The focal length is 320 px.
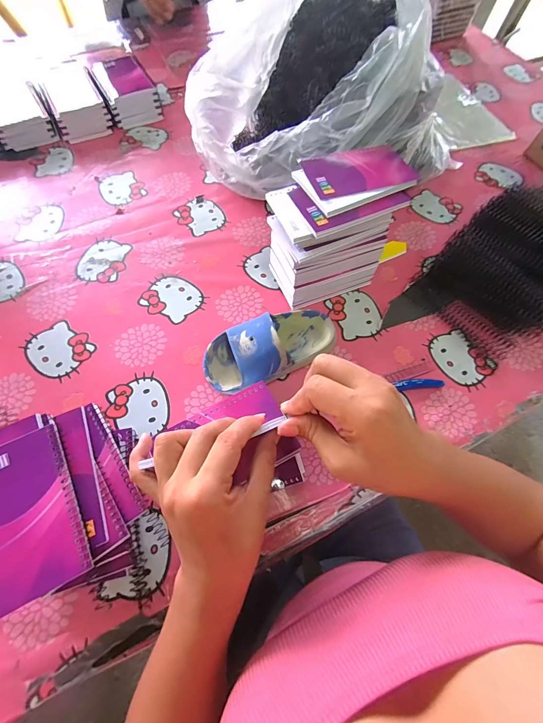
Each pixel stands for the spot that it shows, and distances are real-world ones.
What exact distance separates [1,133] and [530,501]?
90.8cm

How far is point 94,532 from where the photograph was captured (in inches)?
11.18

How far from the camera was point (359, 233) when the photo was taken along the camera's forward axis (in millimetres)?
401

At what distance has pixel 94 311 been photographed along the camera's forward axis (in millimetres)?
447

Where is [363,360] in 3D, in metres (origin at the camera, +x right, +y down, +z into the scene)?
(0.122, -0.001, 0.437)

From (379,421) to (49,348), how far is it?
1.404 feet

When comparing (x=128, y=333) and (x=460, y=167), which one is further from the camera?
(x=460, y=167)

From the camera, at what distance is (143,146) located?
600mm

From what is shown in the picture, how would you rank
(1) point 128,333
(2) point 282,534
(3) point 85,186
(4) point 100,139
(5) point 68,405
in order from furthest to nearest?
(4) point 100,139 > (3) point 85,186 > (1) point 128,333 > (5) point 68,405 > (2) point 282,534

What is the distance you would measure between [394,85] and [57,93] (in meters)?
0.57

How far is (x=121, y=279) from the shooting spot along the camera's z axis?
0.47 m

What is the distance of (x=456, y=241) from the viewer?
1.558ft

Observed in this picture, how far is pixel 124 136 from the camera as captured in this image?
60.7cm

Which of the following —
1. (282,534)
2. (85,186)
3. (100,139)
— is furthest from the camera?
(100,139)

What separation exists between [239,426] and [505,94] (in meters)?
1.00

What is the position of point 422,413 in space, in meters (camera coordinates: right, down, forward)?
(0.187, 0.064, 0.412)

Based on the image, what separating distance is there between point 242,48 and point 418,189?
360 millimetres

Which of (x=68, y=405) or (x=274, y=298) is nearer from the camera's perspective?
(x=68, y=405)

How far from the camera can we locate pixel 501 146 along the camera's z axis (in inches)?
26.15

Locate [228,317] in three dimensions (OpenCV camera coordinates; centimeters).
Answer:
(-6.2, -6.3, 45.5)

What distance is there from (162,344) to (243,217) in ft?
0.85

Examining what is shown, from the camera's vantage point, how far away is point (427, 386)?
42.0 cm
